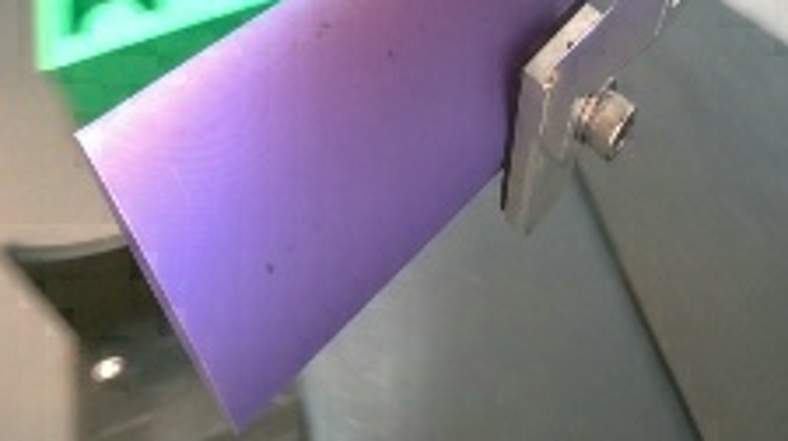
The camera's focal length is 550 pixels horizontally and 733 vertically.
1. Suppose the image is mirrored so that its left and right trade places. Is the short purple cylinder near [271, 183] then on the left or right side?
right
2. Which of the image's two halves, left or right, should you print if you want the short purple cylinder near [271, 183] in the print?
left
